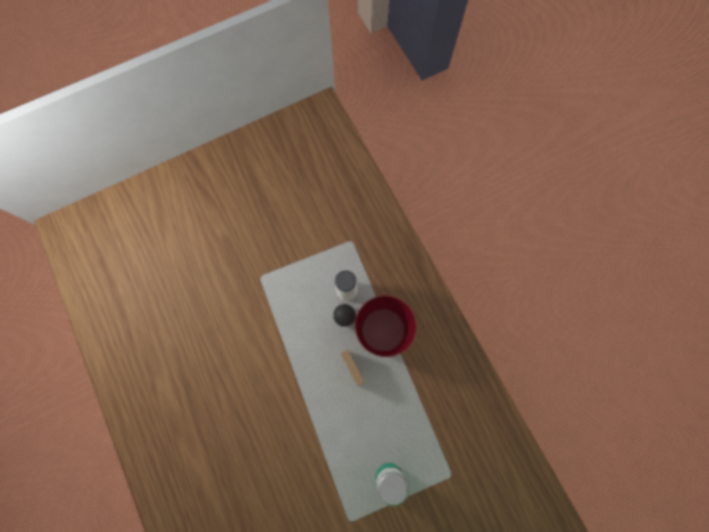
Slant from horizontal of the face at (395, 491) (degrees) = 0 degrees
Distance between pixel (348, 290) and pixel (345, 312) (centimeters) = 8 centimeters
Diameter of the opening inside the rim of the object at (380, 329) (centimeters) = 14 centimeters
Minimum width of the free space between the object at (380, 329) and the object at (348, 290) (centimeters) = 4 centimeters
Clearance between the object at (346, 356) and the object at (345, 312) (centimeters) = 6 centimeters
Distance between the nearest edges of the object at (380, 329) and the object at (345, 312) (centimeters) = 1 centimeter
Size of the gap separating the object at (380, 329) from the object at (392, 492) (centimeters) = 24 centimeters
